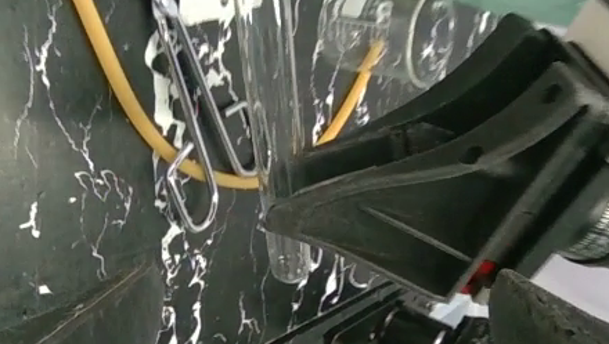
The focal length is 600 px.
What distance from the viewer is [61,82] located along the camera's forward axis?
0.839 feet

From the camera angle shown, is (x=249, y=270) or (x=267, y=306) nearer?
(x=249, y=270)

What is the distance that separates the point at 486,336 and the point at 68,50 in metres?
0.398

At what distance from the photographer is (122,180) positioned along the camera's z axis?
0.958 feet

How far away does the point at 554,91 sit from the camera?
0.198 m

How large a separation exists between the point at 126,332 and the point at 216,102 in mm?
218

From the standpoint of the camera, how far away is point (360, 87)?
432 millimetres

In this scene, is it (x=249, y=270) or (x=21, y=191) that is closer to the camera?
(x=21, y=191)

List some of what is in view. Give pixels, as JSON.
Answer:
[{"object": "small glass beaker", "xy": [385, 22]}]

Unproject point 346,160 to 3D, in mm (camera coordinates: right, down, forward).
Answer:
(17, -4, 240)

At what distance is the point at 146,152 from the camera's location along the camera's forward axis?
0.982 feet

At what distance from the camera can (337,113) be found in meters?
0.423

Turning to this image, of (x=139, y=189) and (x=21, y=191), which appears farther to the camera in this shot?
(x=139, y=189)

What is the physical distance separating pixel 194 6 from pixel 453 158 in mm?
156

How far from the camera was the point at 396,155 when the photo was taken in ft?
0.783

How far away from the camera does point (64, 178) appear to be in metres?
0.267

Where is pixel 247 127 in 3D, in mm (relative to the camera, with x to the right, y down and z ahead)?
(-33, -25, 353)

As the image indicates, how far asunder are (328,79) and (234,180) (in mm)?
104
